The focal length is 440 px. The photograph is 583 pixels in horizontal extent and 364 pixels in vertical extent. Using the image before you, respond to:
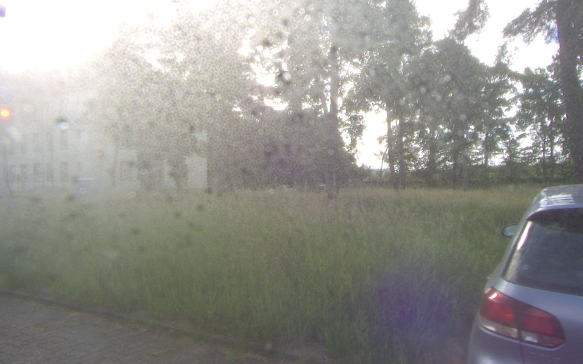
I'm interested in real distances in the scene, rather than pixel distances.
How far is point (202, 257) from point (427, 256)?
253 cm

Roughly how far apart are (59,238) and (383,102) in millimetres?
15332

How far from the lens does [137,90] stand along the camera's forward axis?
1782cm

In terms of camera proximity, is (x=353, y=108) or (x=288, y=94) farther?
(x=288, y=94)

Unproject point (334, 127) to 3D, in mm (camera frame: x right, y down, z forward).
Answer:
(2084, -2494, 20893)

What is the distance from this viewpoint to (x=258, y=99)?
47581mm

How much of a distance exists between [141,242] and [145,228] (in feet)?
2.56

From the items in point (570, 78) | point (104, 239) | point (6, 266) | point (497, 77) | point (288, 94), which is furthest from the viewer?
point (288, 94)

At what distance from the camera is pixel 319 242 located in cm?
449

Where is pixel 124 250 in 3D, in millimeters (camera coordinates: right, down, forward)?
(-2143, 856, 5969)

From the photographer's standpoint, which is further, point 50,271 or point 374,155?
point 374,155

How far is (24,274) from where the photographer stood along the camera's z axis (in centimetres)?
627

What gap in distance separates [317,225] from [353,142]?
17449 mm

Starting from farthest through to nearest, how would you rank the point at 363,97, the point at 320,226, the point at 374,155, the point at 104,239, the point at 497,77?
the point at 374,155, the point at 363,97, the point at 497,77, the point at 104,239, the point at 320,226

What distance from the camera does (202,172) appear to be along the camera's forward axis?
63.4 meters

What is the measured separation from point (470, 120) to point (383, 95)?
3087 centimetres

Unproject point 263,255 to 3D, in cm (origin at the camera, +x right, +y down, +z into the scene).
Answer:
(-30, 80, 505)

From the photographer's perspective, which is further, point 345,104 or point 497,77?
point 345,104

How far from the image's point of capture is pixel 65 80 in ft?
58.6

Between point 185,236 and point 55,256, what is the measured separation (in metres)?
2.63

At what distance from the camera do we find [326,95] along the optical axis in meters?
22.5

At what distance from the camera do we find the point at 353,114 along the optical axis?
2264 centimetres

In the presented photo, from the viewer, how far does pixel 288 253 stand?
5.03 m
